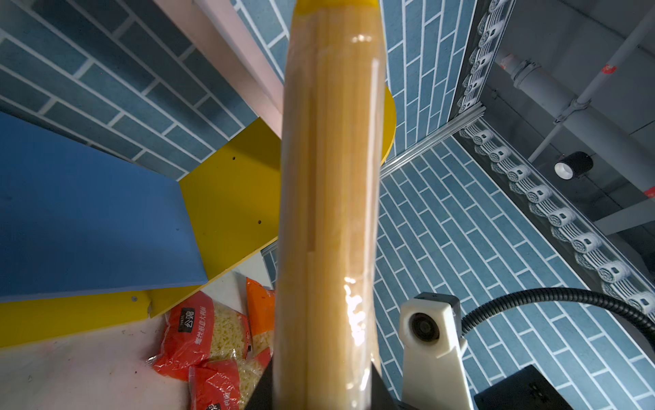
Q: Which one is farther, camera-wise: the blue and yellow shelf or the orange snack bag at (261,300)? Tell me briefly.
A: The orange snack bag, by depth.
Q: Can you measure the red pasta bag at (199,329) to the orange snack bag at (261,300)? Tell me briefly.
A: Straight line: 9.0 inches.
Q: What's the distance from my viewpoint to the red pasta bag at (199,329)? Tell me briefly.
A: Around 17.6 inches.
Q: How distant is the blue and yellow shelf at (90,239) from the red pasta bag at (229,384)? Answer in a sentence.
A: It comes to 12.9 inches.
